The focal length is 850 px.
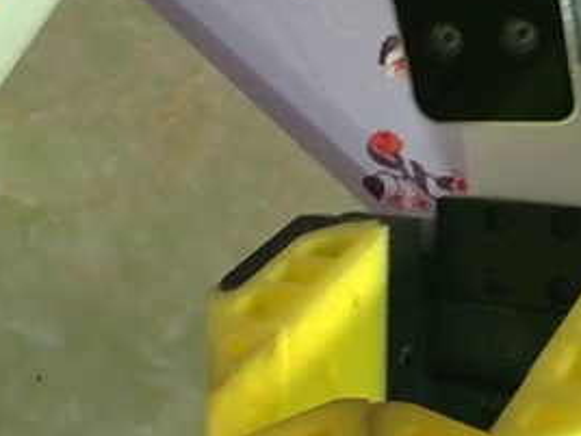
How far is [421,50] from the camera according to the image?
0.194 m

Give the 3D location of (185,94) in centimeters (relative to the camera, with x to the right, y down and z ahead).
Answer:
(-8.2, -9.8, 67.4)

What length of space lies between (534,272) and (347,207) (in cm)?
50.6

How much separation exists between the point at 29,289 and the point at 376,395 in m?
0.308

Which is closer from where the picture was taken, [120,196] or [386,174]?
[120,196]

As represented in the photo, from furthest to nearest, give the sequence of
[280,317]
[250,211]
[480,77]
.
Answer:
1. [250,211]
2. [480,77]
3. [280,317]

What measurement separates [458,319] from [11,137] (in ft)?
1.288

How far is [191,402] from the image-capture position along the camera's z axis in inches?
18.32

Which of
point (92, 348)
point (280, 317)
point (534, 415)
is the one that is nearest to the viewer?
point (534, 415)

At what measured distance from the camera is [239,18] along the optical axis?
783 millimetres

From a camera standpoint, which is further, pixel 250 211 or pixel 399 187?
pixel 399 187

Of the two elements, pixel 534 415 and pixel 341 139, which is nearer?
pixel 534 415

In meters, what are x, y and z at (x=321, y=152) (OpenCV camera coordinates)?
(0.029, -0.059, 0.767)

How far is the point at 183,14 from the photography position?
80.5 cm

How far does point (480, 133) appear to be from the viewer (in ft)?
0.655

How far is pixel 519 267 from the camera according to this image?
0.191 m

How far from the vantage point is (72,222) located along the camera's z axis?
0.508m

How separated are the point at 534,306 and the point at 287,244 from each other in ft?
0.187

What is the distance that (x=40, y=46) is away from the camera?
0.607m

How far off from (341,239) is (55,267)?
31.7 centimetres

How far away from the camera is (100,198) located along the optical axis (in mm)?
535

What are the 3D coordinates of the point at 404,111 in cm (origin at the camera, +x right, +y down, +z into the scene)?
(10.2, -9.5, 74.8)

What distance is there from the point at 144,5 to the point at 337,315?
609 mm
